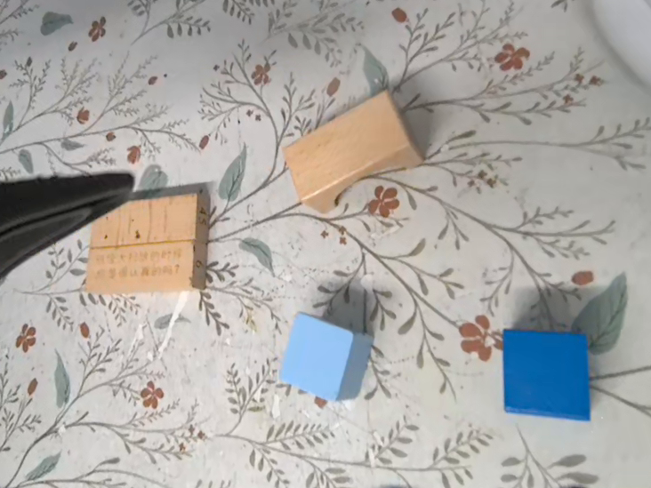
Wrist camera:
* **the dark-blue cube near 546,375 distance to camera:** 0.239 meters.
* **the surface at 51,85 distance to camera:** 0.408 meters.
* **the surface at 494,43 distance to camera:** 0.297 meters.
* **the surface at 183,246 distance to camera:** 0.328 meters.
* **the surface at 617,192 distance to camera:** 0.267 meters.
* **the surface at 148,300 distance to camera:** 0.349 meters.
